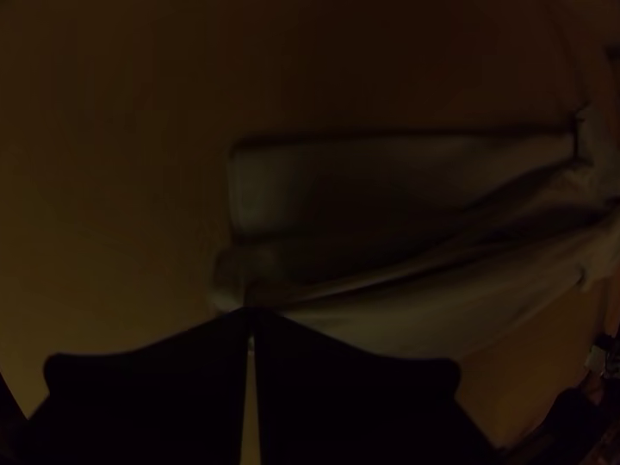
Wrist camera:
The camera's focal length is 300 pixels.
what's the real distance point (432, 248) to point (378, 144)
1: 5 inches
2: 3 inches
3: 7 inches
2

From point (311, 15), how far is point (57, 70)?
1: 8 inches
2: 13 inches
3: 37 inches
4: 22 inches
1

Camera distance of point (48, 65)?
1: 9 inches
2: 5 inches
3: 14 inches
2

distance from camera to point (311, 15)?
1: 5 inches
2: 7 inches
2

